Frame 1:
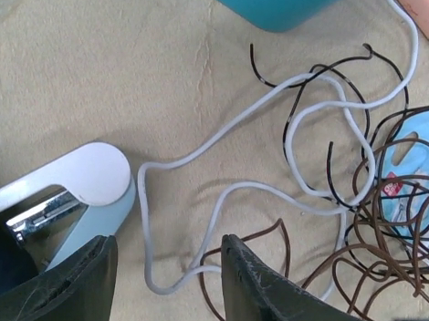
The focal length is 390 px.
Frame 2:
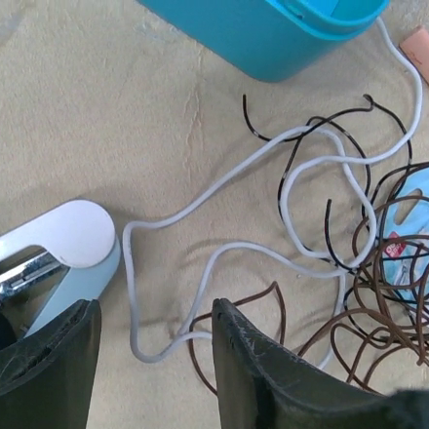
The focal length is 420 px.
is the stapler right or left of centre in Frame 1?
left
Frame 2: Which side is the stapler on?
left
